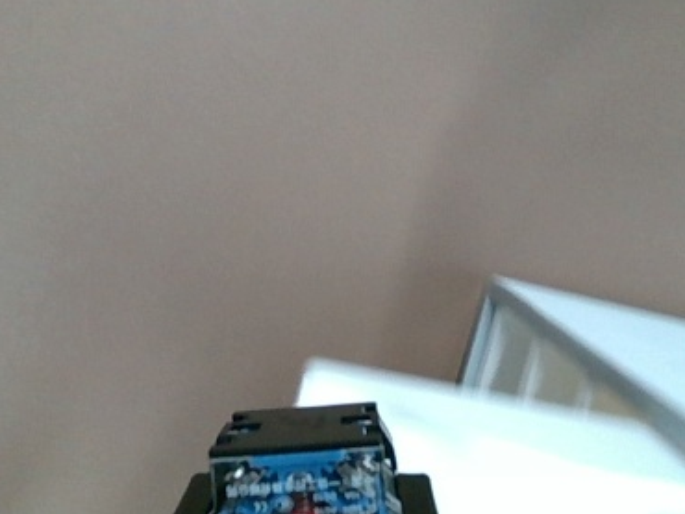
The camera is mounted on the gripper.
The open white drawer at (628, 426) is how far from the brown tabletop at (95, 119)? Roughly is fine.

I get 34 cm.

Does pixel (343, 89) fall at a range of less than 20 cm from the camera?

no

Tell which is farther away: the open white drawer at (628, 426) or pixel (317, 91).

Pixel (317, 91) is further away.

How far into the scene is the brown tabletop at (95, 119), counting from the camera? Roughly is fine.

Around 43 cm.

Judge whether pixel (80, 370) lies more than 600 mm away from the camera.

no

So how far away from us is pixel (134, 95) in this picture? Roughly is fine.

About 43 cm.

